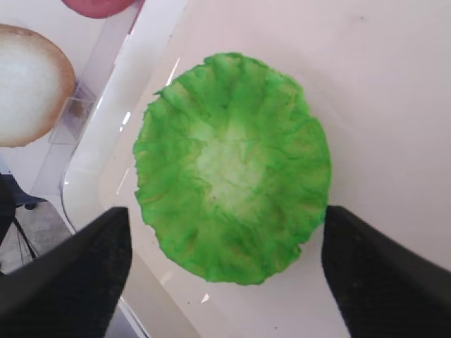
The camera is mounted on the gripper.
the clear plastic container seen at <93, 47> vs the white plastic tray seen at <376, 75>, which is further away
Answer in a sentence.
Out of the clear plastic container seen at <93, 47> and the white plastic tray seen at <376, 75>, the one further from the camera is the clear plastic container.
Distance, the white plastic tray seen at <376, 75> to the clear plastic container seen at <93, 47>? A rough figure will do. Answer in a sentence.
From the white plastic tray seen at <376, 75> to the clear plastic container seen at <93, 47> it is 224mm.
